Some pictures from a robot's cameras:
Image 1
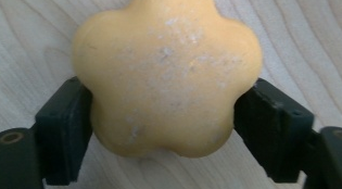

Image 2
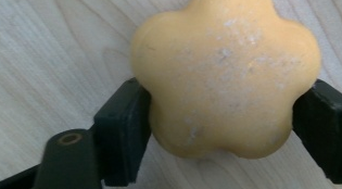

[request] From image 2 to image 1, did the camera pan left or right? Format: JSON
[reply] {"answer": "right"}
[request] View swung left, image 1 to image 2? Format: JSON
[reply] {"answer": "yes"}
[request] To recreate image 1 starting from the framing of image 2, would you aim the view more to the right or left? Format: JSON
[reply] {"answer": "right"}
